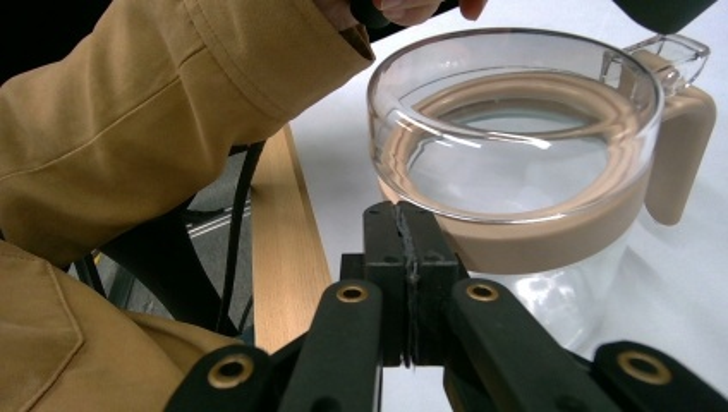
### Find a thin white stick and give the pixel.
I can't tell, because I don't see any thin white stick.

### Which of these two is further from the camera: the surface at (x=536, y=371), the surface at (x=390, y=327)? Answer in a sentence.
From the camera's viewpoint, the farther of the surface at (x=536, y=371) and the surface at (x=390, y=327) is the surface at (x=390, y=327).

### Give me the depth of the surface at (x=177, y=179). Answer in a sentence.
The range from the camera to the surface at (x=177, y=179) is 237 mm.

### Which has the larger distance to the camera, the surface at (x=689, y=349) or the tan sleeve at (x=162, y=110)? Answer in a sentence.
Given the surface at (x=689, y=349) and the tan sleeve at (x=162, y=110), the farther one from the lens is the tan sleeve at (x=162, y=110).

